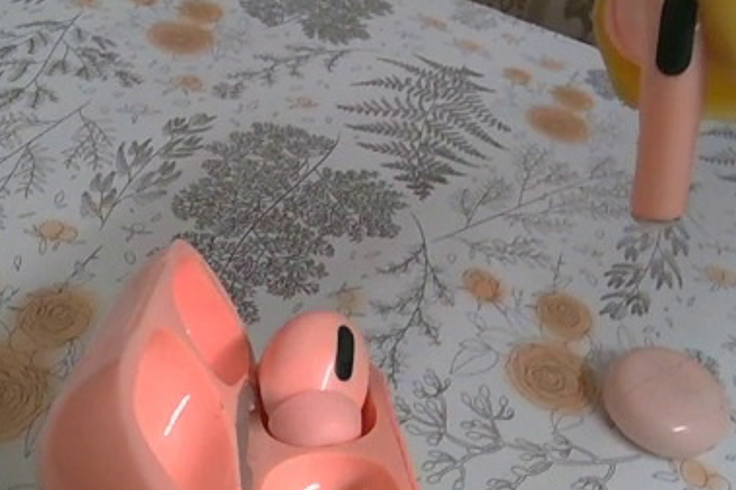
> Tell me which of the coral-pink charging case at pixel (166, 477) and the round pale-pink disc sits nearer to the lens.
the coral-pink charging case
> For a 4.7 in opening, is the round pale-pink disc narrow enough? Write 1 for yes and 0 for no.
1
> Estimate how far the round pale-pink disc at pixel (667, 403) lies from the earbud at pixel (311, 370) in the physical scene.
9.5 in
